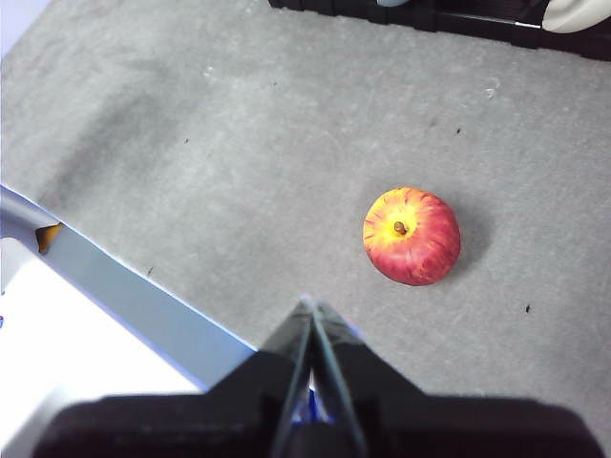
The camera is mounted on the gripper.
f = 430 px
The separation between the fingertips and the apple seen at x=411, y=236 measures 18 centimeters.
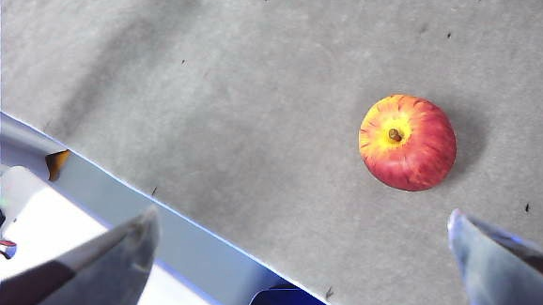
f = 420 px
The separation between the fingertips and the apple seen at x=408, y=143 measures 18 centimeters.
